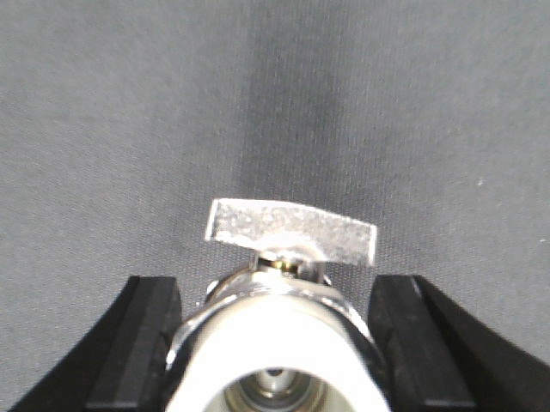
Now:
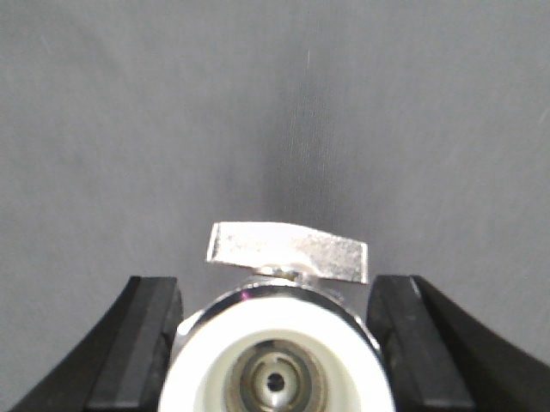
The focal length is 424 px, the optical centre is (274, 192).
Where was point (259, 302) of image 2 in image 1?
moved
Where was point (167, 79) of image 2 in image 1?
out of view
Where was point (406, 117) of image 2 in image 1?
out of view
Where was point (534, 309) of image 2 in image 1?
out of view
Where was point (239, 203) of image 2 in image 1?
[209, 64]
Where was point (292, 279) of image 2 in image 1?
moved
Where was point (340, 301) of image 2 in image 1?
on the gripper
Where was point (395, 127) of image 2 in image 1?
out of view
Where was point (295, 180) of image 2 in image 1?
[294, 26]
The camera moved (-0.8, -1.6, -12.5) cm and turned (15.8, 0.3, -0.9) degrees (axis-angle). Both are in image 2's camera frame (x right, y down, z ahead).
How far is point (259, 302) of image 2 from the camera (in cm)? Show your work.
Match in image 1: it moved, so can't triangulate
Depth by eye ≈ 9.8 cm
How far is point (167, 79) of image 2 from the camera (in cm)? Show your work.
Match in image 1: out of view, so can't triangulate
Depth by eye ≈ 44.0 cm
